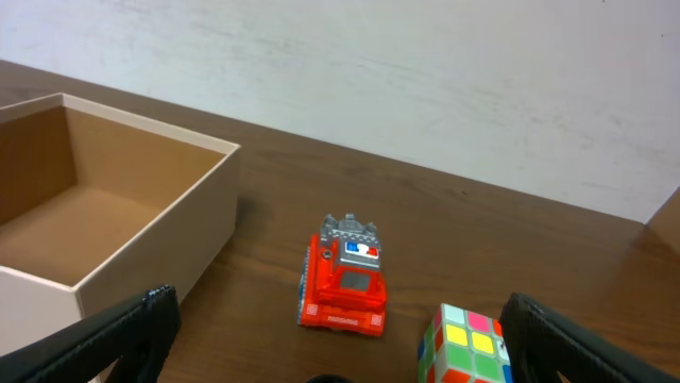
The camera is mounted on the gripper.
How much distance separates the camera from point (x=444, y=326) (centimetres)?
24.3cm
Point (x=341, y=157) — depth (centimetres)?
57.3cm
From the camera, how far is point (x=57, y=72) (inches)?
23.9in
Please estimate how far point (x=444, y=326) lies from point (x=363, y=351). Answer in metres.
0.073m
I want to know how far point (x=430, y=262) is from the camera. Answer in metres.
0.395m
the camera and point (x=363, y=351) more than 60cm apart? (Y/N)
N
